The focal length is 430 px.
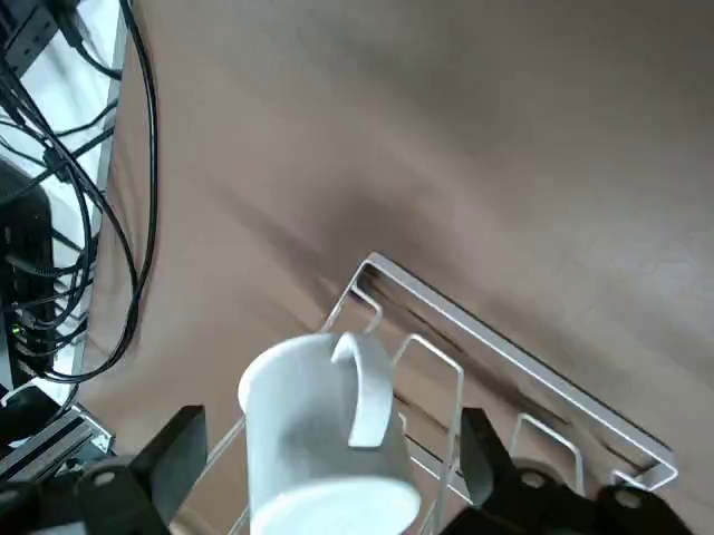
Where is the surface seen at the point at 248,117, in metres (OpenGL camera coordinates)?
(-0.072, 0.101, -0.279)

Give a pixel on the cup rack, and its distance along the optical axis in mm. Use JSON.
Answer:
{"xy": [526, 361], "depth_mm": 267}

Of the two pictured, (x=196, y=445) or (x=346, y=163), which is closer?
(x=196, y=445)

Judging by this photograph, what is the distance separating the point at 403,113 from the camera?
238 millimetres

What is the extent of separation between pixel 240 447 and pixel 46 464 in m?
0.261

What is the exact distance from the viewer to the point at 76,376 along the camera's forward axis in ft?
1.559

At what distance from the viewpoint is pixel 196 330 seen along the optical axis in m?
0.389

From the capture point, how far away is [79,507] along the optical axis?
0.088m

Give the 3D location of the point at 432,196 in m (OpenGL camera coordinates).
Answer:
(0.043, 0.045, -0.251)

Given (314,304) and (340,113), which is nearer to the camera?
(340,113)

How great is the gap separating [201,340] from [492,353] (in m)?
0.257

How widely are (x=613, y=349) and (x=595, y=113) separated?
0.131m

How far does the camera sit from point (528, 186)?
0.228m

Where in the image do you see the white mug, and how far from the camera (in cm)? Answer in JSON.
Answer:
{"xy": [329, 441], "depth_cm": 14.9}

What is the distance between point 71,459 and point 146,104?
0.475 meters

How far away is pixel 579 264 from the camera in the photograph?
234mm

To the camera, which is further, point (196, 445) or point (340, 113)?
point (340, 113)

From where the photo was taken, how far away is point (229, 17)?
0.256m

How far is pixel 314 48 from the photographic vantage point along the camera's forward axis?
24.3 cm
